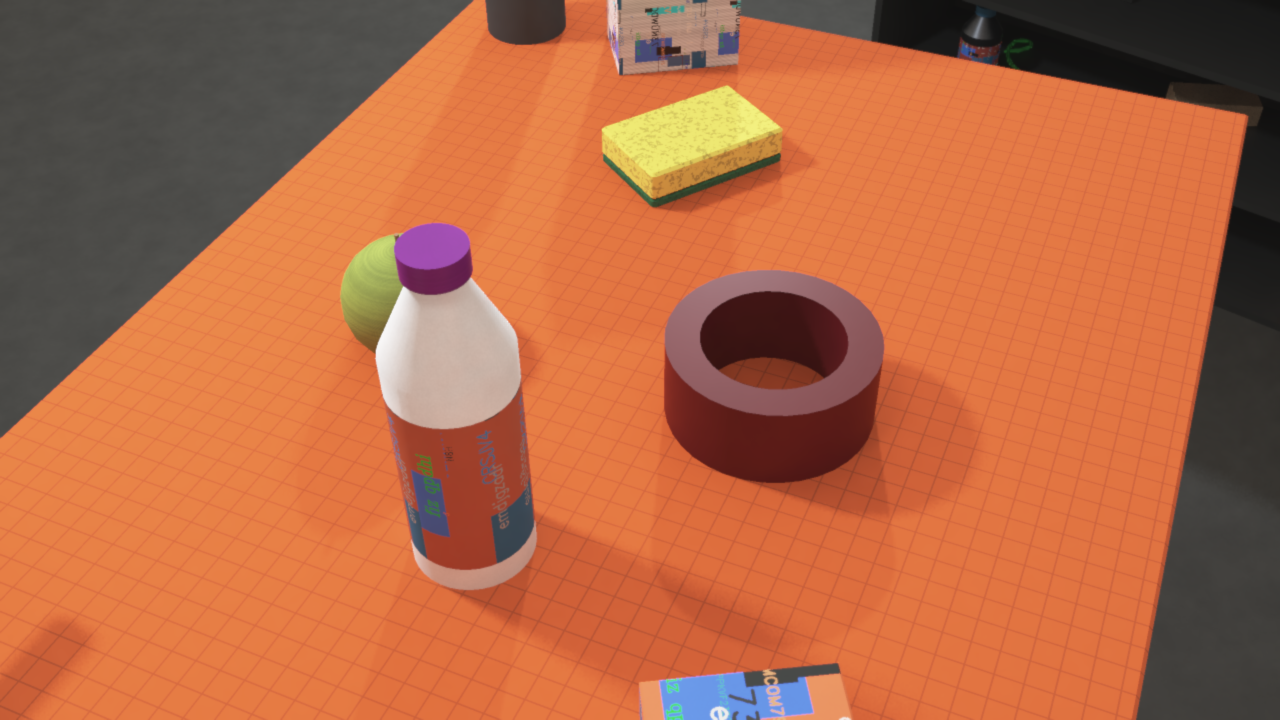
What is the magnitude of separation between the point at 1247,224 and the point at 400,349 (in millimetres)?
1898

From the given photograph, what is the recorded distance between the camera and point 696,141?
2.835 feet

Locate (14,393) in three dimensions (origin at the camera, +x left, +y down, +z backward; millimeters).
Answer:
(873, 47, -1882)

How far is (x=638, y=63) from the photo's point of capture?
970mm

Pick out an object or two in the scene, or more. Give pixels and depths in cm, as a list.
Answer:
- sponge (691, 145): 86.1 cm

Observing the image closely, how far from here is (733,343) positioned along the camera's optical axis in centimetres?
73.8

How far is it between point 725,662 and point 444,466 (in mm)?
153

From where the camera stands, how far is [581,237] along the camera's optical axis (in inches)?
32.84

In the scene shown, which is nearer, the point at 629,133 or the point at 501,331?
the point at 501,331

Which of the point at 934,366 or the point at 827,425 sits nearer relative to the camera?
the point at 827,425

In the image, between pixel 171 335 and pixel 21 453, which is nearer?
pixel 21 453

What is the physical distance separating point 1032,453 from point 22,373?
1.627 metres

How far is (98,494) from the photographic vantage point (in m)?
0.681

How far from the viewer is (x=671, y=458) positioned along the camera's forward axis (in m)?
0.695

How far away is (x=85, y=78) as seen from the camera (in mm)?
2506

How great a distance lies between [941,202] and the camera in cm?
85.7

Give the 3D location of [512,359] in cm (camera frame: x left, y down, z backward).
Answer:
(5.3, 0.0, -56.4)

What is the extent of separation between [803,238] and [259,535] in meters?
0.371
